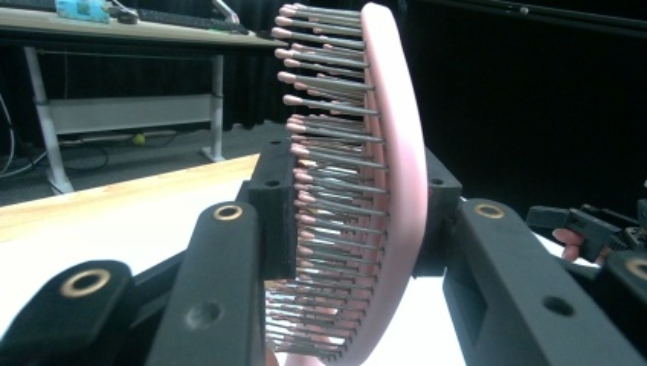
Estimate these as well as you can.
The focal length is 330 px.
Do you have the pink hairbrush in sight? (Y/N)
Y
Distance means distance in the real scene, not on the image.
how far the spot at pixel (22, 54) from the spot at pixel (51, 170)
1.6 feet
